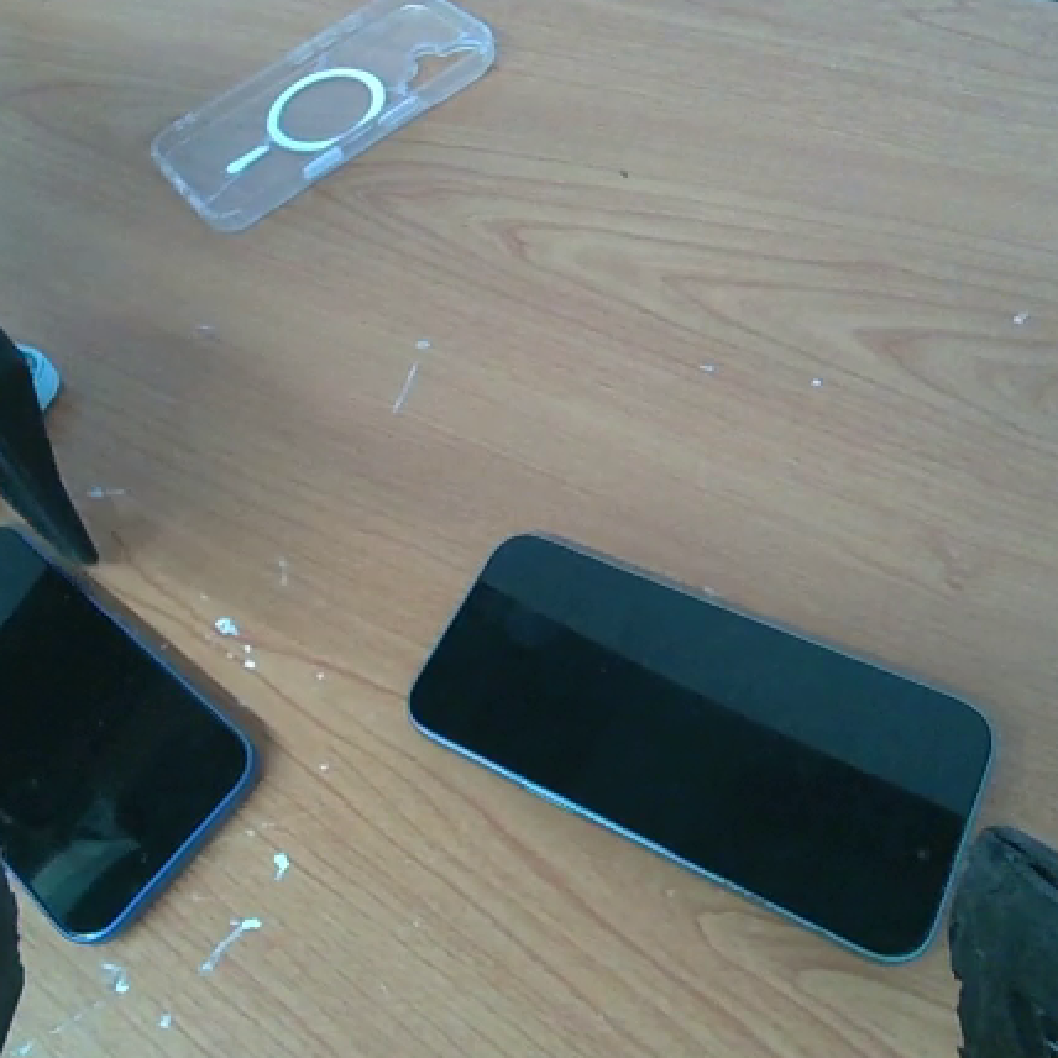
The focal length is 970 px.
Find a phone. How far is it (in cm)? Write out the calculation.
Position in the image: (789, 770)
Endpoints: (655, 849), (763, 621)
Apparent size = sqrt((763 - 655)^2 + (849 - 621)^2) = 252 px
Actual size ≈ 7.0 cm
Depth = focal length * actual size / apparent size = 970 * 7.0 / 252 = 26.9 cm
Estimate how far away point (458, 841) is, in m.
0.265
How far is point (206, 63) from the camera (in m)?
0.473
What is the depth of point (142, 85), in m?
0.474
